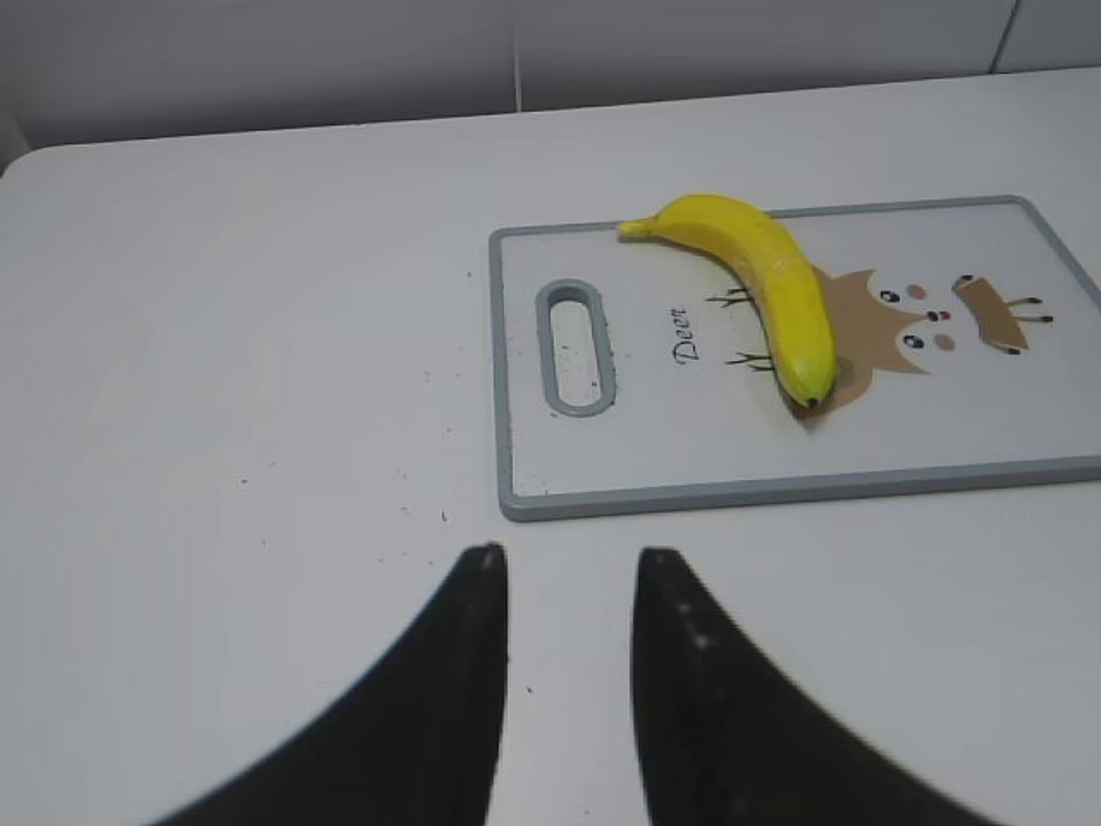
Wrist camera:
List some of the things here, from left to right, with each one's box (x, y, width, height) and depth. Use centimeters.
1. white cutting board: [490, 198, 611, 322]; 48.6 cm
2. yellow banana: [618, 194, 218, 214]; 46.7 cm

